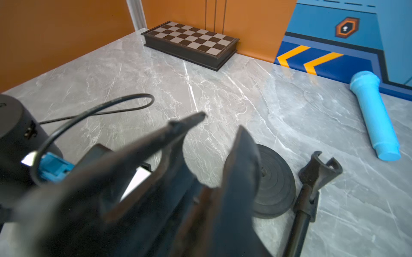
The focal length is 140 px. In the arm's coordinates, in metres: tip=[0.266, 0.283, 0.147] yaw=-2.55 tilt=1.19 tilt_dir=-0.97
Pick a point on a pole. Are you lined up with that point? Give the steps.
Pole: pixel (301, 218)
Where the gripper would land, going straight down: (204, 236)
Offset right in the picture ~ 0.126 m
Offset up in the picture ~ 0.018 m
Picture right, in the arm's axes = (cos(yaw), sin(yaw)) = (cos(-2.55), sin(-2.55)) = (-0.830, -0.558)
Picture up, in the arm's axes = (-sin(yaw), cos(yaw)) = (0.558, -0.830)
Move = offset right * picture right + offset up * picture up = 0.126 * (-0.830, -0.558) + 0.018 * (0.558, -0.830) = (-0.095, -0.085) m
Goal = tip + move = (0.266, 0.283) + (-0.095, -0.085) = (0.171, 0.198) m
Distance to move = sqrt((-0.095)**2 + (-0.085)**2) = 0.127 m
Lined up (within 0.02 m)? 0.127 >= 0.02, so no
